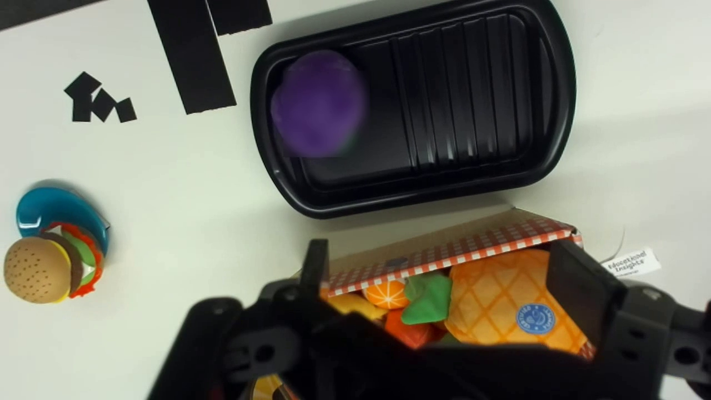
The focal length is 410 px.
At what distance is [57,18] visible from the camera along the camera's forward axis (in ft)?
1.182

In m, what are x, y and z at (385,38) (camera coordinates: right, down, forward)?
(0.023, -0.132, 0.330)

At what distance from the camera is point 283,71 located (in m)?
0.339

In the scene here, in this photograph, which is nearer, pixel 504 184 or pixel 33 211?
pixel 504 184

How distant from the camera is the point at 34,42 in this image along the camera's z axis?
1.214 ft

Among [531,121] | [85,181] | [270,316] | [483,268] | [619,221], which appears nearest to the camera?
[270,316]

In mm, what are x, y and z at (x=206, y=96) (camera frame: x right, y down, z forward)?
(-137, -95, 372)

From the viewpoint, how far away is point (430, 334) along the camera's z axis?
14.21 inches

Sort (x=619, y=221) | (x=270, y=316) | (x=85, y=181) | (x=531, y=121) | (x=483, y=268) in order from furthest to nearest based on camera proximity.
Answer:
(x=85, y=181), (x=619, y=221), (x=531, y=121), (x=483, y=268), (x=270, y=316)

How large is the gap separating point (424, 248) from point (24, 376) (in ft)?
1.838

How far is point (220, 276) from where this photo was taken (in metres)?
0.444

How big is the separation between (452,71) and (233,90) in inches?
7.61

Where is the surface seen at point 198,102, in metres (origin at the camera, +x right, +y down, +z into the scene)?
(-0.146, -0.091, 0.374)

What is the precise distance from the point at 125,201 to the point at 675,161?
1.704 feet

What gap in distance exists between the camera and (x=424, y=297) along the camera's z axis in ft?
1.016

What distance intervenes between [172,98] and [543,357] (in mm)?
376

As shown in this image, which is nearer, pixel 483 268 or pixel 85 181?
pixel 483 268

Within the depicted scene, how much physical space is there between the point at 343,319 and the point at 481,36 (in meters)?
0.296

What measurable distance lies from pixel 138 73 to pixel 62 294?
0.228 metres

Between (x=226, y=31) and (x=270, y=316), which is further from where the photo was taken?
(x=226, y=31)

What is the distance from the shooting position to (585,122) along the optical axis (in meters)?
0.349

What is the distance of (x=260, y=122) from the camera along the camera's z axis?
349mm

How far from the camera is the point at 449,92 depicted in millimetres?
345
